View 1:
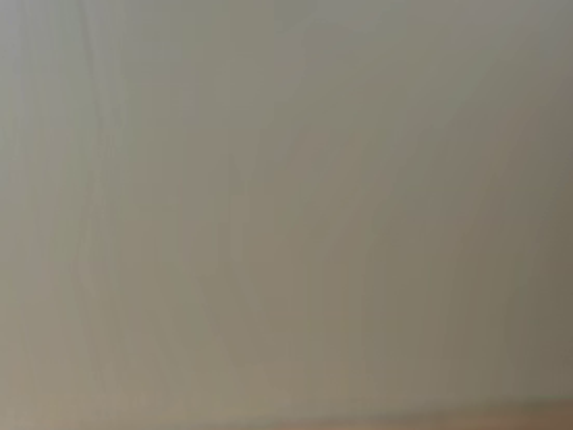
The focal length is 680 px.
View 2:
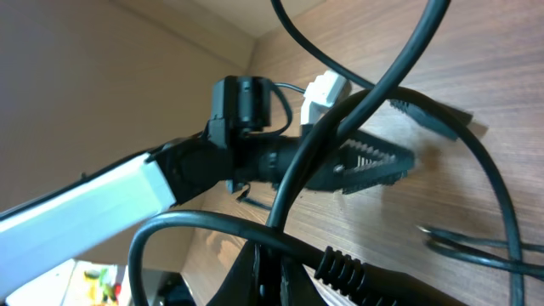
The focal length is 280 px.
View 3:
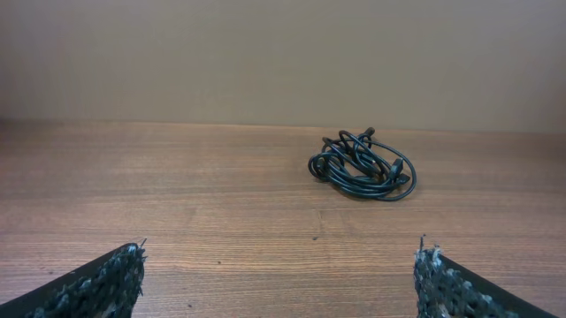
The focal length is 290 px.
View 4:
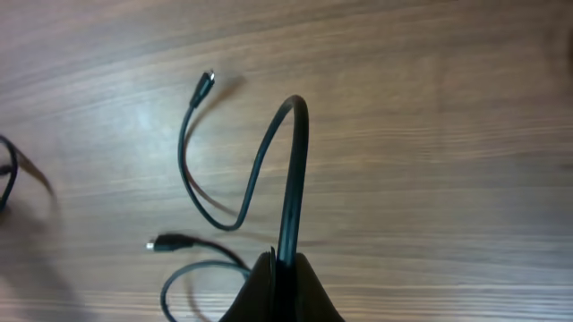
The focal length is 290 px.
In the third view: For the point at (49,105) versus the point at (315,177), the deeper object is the point at (49,105).
